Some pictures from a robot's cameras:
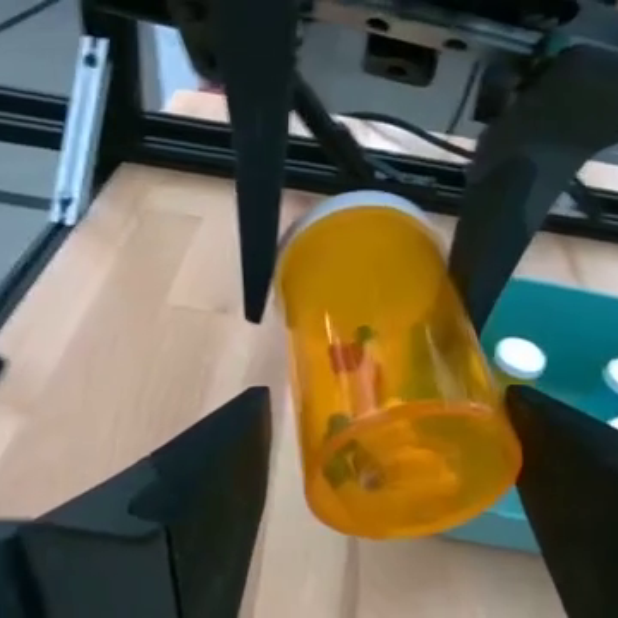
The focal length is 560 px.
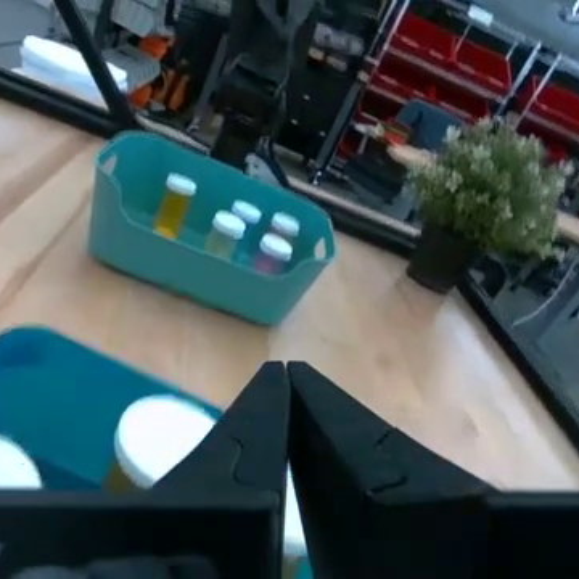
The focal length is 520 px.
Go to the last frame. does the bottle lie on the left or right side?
Left.
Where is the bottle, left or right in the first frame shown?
Right.
